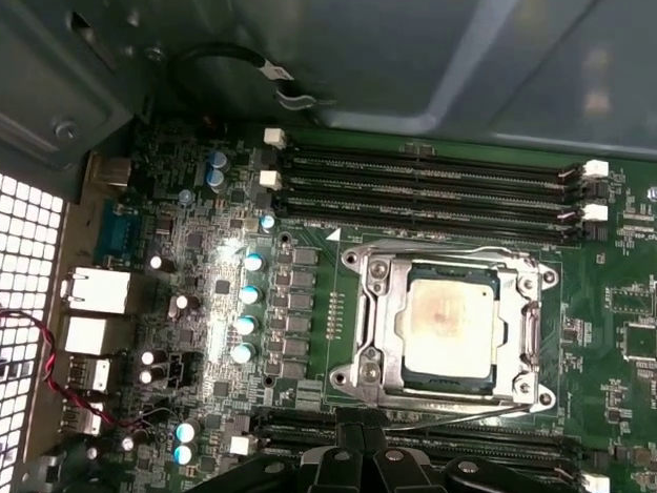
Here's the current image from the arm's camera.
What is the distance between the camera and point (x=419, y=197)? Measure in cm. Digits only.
19.7

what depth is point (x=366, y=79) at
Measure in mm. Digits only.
170

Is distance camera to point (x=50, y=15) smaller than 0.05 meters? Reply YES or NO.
NO.

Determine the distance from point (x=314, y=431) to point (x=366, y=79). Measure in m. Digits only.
0.152

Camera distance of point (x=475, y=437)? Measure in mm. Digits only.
183

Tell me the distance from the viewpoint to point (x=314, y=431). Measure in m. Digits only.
0.182

